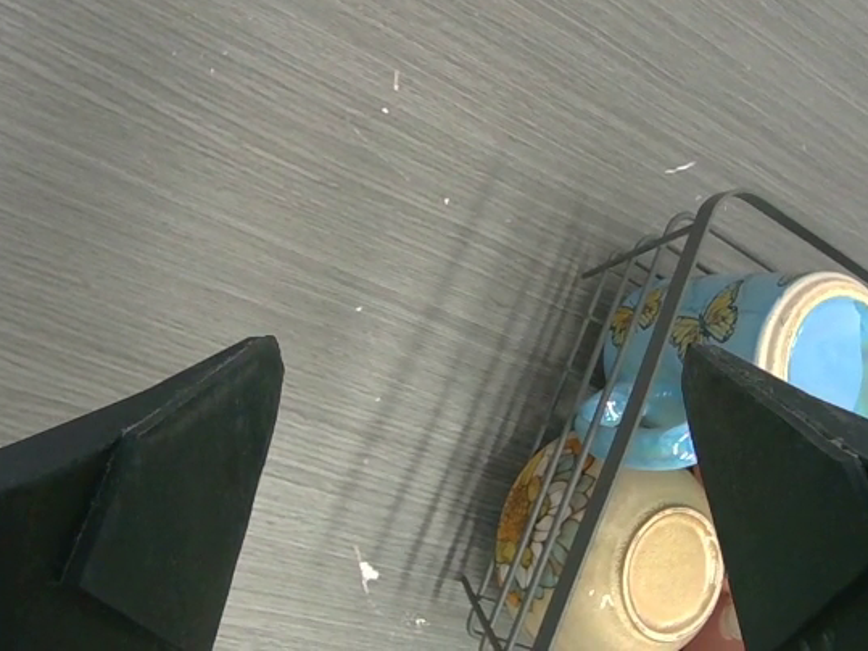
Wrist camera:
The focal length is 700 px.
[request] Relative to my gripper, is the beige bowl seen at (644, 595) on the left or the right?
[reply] Right
